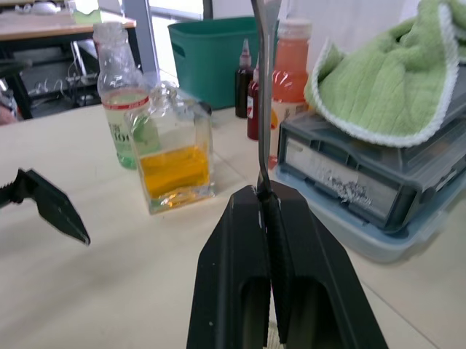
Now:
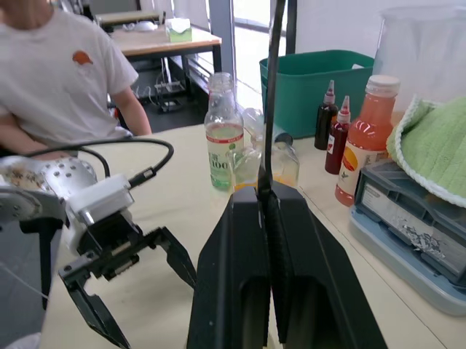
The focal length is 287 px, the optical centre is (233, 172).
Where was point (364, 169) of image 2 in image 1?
[284, 123]
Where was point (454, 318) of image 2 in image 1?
[384, 266]
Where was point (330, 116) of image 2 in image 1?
[247, 81]
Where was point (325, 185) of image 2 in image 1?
[249, 152]
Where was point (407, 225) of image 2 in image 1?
[332, 177]
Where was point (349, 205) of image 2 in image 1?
[273, 167]
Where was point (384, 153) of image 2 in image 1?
[303, 105]
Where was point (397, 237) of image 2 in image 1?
[324, 192]
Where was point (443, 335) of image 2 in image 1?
[375, 285]
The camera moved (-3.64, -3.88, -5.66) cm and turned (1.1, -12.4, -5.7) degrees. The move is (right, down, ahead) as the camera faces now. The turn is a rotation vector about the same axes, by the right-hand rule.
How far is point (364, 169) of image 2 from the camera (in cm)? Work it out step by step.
In image 1: (284, 123)
Lens distortion: small
Without the rotation = (284, 123) rotated by (-1.1, 12.4, 5.7) degrees = (356, 134)
Parallax in y = 134 - 169 = -35 px
Pixels from centre = 134 - 172 = -38 px
Depth = (focal length · move down - pixels from centre · move ahead) / parallax = (287 · (-3.88) - (-38) · (-5.66)) / (-35) = (-1113.56 - 215.08) / (-35) = -1328.64 / (-35) = 38.0 cm
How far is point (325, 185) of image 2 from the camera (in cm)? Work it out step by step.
In image 1: (249, 152)
Lens distortion: small
Without the rotation = (249, 152) rotated by (-1.1, 12.4, 5.7) degrees = (315, 162)
Parallax in y = 162 - 185 = -23 px
Pixels from centre = 162 - 172 = -10 px
Depth = (focal length · move down - pixels from centre · move ahead) / parallax = (287 · (-3.88) - (-10) · (-5.66)) / (-23) = (-1113.56 - 56.6) / (-23) = -1170.16 / (-23) = 50.9 cm
